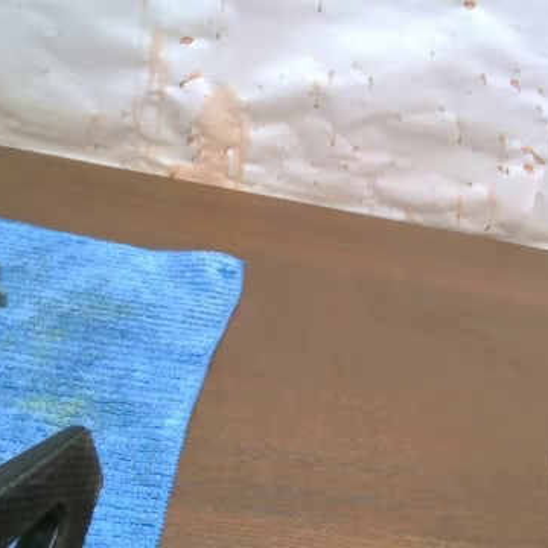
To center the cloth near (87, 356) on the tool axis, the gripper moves 164 millimetres to the left and 119 millimetres down.
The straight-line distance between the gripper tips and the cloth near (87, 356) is 276 millimetres.
